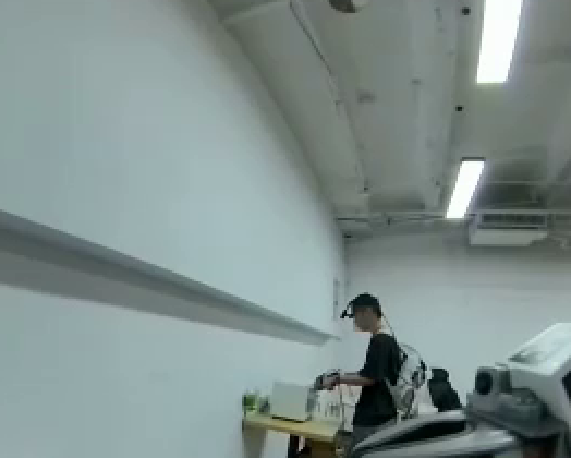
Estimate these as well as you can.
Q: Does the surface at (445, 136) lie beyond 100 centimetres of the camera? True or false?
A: true
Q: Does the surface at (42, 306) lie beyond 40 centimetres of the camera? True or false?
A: true
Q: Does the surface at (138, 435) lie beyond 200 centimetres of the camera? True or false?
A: false
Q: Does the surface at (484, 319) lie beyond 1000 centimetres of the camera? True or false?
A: false
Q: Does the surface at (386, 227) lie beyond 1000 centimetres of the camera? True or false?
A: false
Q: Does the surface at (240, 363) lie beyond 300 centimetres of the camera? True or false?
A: false
